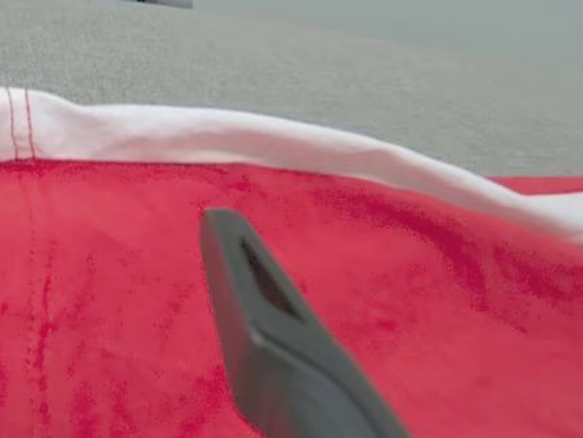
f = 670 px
Give me the depth of the garment seen at (x=440, y=370). I need it in m. Reply in plain English. Around 0.203 metres.
I'm checking: pixel (x=147, y=140) further than 0.4 metres from the camera? Return a boolean. false
Which one is closer up, pixel (x=578, y=415) or pixel (x=131, y=143)? Reply in plain English. Pixel (x=131, y=143) is in front.
Length of the straight line joining pixel (x=578, y=415) and the garment seen at (x=440, y=370) (m)? Reply in plain English. Looks like 0.043 metres.
